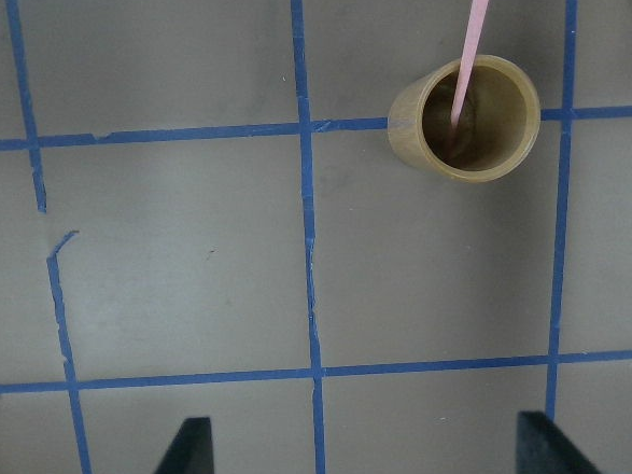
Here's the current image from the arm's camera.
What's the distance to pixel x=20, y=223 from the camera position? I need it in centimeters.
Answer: 47.0 cm
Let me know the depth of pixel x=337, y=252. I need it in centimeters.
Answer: 47.6 cm
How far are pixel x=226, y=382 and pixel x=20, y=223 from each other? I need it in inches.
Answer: 9.7 in
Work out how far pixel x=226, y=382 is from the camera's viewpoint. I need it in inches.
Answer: 19.8 in
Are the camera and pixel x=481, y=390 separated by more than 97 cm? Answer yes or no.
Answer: no
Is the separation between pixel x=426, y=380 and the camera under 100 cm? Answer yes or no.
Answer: yes
